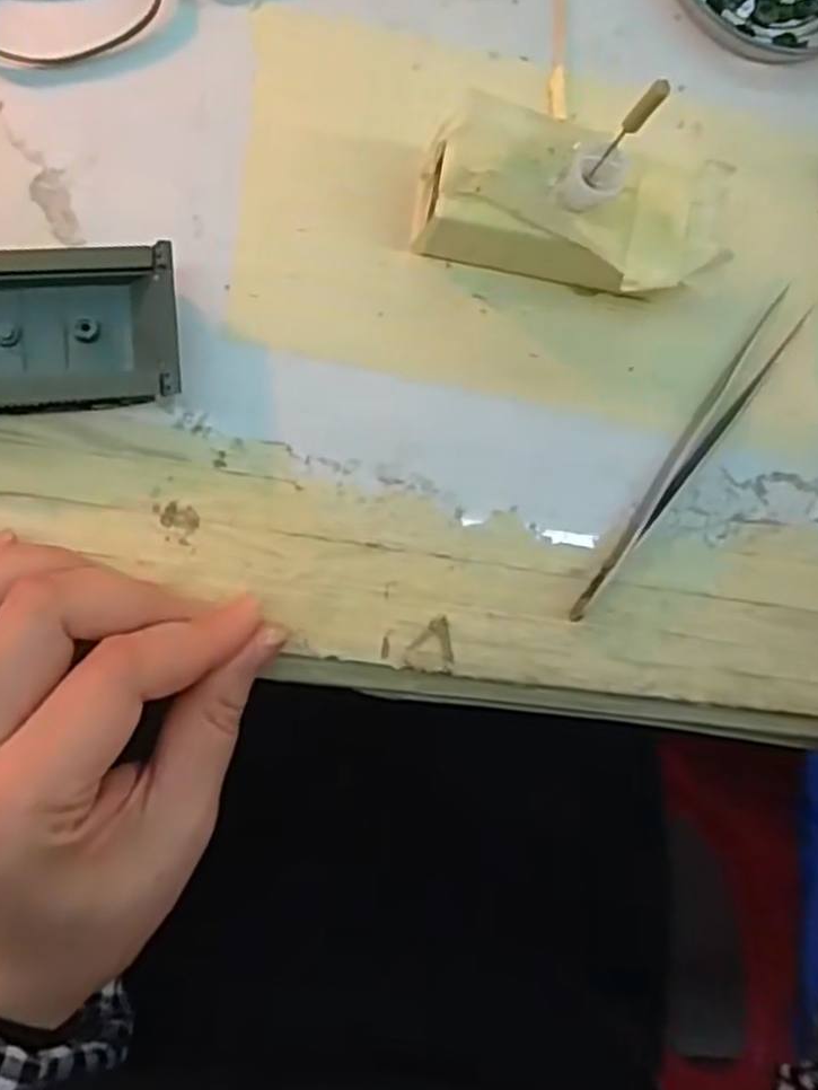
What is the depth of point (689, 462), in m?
0.26
